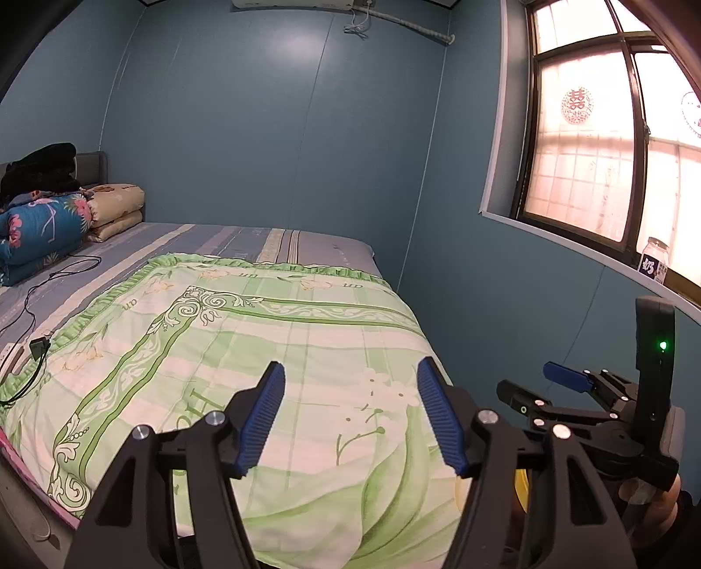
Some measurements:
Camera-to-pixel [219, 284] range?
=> 29.7 inches.
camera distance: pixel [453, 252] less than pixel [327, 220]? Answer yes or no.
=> Yes.
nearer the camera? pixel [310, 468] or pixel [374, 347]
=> Pixel [310, 468].
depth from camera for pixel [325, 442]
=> 13.7 inches.
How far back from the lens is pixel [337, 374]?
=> 19.7 inches.
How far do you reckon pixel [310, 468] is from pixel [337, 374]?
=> 8.6 inches.
